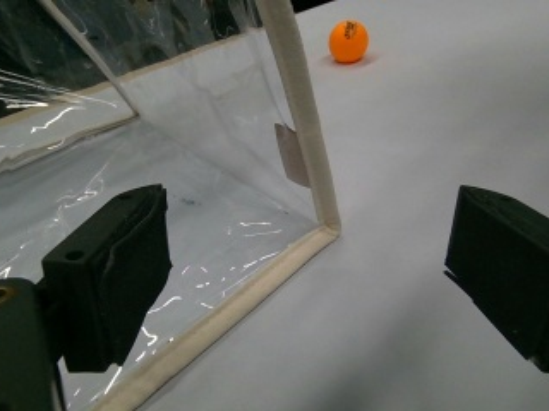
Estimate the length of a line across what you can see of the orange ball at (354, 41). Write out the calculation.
True size ≈ 3.7 cm
Opposite edges: (330, 41), (368, 41)
Apparent size = 368 − 330 = 38 px
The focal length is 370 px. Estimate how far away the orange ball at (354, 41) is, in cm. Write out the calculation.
Depth = focal length × true size / apparent size = 370 × 3.7 / 38 = 36.0 cm
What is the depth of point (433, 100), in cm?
30.2
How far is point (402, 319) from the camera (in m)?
0.152
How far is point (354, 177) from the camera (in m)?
0.232
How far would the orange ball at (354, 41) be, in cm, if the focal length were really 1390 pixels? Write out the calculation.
Depth = focal length × true size / apparent size = 1390 × 3.7 / 38 = 135.3 cm
